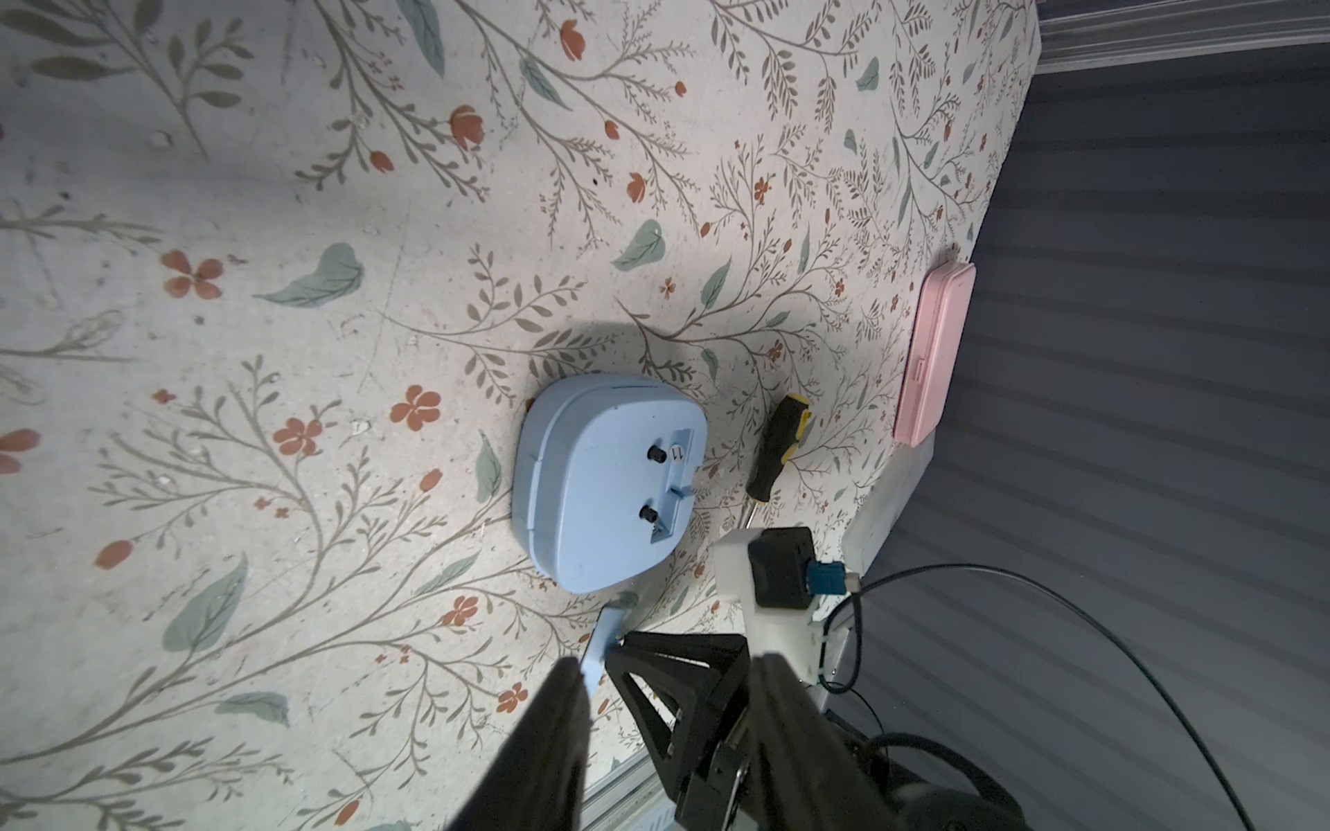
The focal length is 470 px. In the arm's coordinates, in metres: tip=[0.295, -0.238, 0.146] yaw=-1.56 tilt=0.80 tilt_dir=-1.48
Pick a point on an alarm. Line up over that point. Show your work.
Alarm: pixel (604, 489)
Where the gripper would land: (420, 457)
Error right in the image ≈ 0.057 m
Error up in the image ≈ -0.022 m
Image right, in the arm's axes = (cos(yaw), sin(yaw)) = (cos(-1.56), sin(-1.56)) = (0.011, -1.000)
Image up, in the arm's axes = (-sin(yaw), cos(yaw)) = (1.000, 0.011)
Move = error right * image right + error up * image up = 0.057 * (0.011, -1.000) + (-0.022) * (1.000, 0.011) = (-0.021, -0.057) m
Goal = tip + move = (0.295, -0.238) + (-0.021, -0.057) = (0.274, -0.295) m
Distance to move = sqrt((-0.021)^2 + (-0.057)^2) = 0.061 m
Lined up to begin with (within 0.02 m)? 0.061 >= 0.02, so no
